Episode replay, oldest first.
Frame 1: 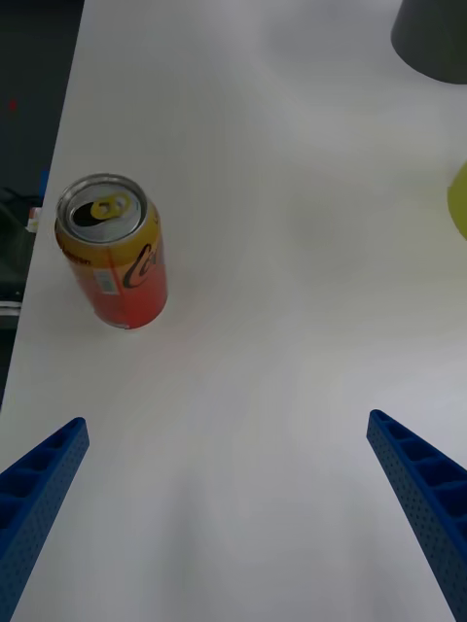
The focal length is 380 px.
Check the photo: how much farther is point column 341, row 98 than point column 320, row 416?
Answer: roughly 18.0 centimeters
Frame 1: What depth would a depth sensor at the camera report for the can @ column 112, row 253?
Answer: roughly 22.4 centimeters
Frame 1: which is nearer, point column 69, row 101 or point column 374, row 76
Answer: point column 69, row 101
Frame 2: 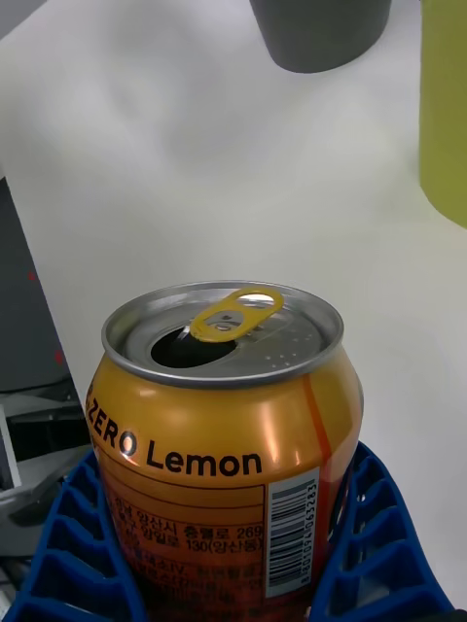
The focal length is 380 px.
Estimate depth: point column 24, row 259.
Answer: roughly 64.8 centimeters
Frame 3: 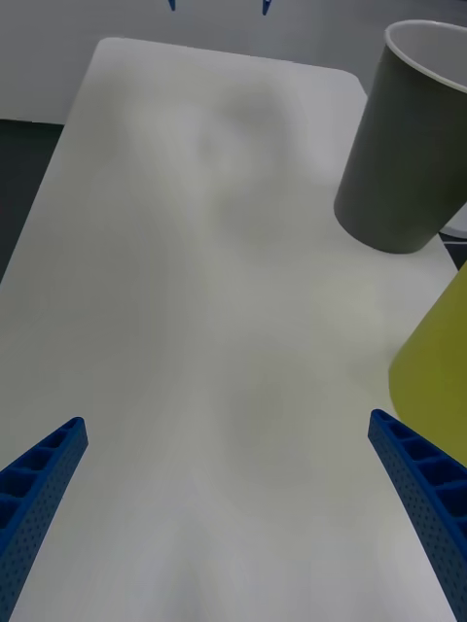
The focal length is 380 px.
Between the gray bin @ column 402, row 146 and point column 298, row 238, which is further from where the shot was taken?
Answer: point column 298, row 238
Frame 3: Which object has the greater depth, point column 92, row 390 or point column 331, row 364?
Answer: point column 331, row 364
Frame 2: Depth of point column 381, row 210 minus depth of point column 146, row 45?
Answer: roughly -24.4 centimeters
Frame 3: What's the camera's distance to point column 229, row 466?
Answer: roughly 35.2 centimeters
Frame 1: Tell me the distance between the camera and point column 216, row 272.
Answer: roughly 36.0 centimeters
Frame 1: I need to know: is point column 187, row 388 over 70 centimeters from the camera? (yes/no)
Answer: no
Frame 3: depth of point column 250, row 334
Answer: roughly 44.6 centimeters
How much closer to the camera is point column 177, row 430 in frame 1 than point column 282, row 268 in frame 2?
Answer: 12.7 centimeters
